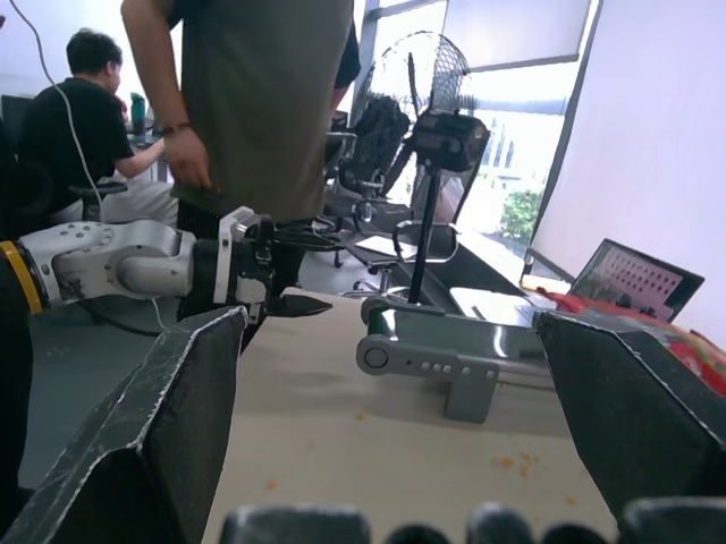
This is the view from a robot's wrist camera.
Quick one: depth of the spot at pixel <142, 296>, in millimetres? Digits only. 393
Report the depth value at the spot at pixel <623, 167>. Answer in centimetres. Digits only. 113.7
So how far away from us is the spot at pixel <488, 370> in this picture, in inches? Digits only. 17.3
